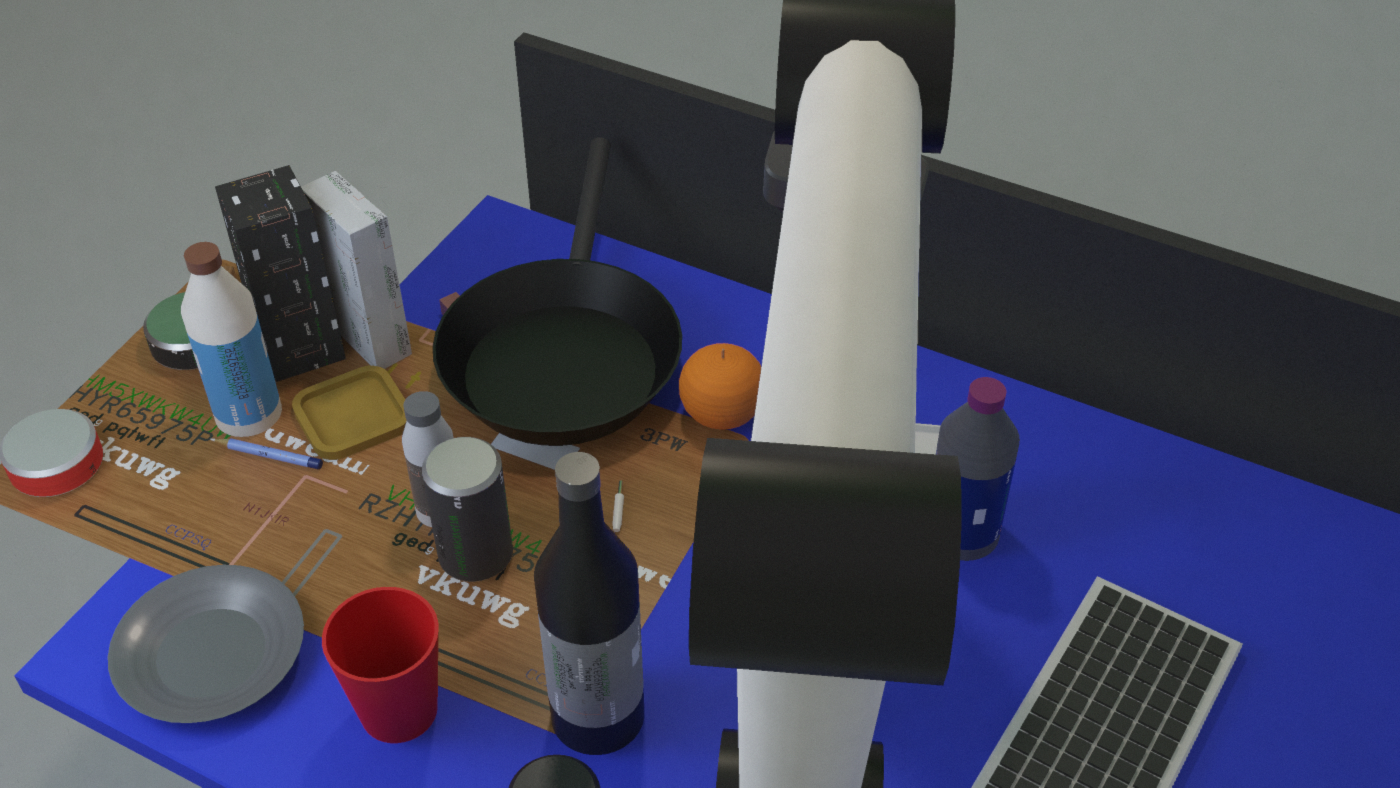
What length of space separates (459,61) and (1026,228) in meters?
2.01

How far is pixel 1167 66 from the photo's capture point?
330.2 cm

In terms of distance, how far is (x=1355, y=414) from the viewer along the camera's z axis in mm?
1515

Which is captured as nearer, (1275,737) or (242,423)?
(1275,737)

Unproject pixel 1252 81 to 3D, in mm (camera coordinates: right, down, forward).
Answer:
(1128, -638, 3265)

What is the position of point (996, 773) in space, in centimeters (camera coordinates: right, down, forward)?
(23.0, 29.5, 124.2)

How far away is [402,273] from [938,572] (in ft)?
7.63

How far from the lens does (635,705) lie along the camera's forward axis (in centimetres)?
125.4

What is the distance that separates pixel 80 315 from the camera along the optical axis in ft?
9.12

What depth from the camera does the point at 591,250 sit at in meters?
1.64

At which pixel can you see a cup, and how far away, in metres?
(385, 649), 1.295 metres

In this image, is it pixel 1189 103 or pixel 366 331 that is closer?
pixel 366 331

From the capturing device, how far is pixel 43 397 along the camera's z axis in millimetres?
2641

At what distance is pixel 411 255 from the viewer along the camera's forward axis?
2889mm

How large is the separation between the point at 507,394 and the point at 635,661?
41.0cm

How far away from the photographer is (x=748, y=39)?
3371mm

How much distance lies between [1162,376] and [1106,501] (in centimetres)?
20.4

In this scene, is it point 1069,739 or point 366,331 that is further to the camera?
point 366,331
